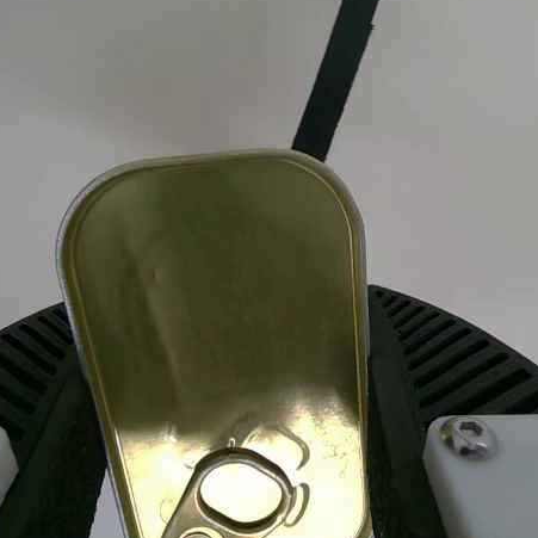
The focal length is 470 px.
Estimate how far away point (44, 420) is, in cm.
7.6
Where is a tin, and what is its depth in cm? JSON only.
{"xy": [218, 292], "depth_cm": 8.9}
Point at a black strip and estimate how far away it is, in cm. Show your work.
Pixel: (342, 72)
Opposite edges: (321, 61), (355, 73)
Apparent size = sqrt((355 - 321)^2 + (73 - 61)^2) = 36 px
Physical size: about 1.8 cm
Distance = focal length * physical size / apparent size = 470 * 1.8 / 36 = 23.5 cm
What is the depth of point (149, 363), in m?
0.089
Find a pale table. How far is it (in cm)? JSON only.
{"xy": [109, 90], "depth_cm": 22.0}
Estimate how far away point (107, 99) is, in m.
0.220
